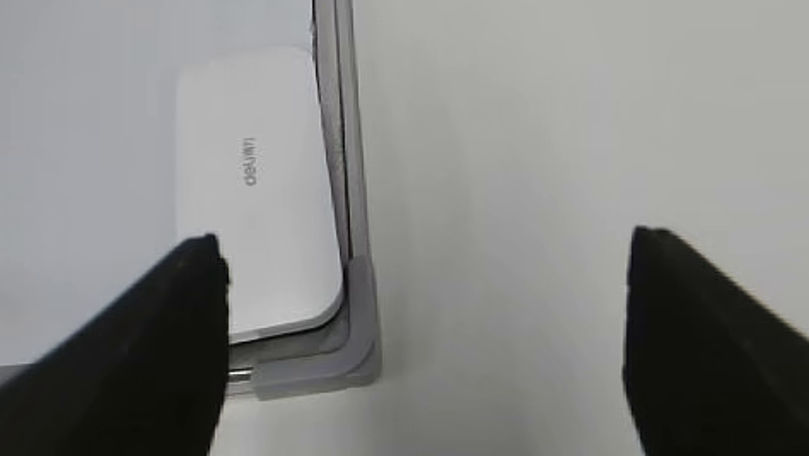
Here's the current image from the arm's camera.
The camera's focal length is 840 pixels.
| the eraser near (260, 193) depth along approach from the fingertips | 20 centimeters |
| gripper lateral delta to the eraser near (260, 193) | left: 6 centimeters |
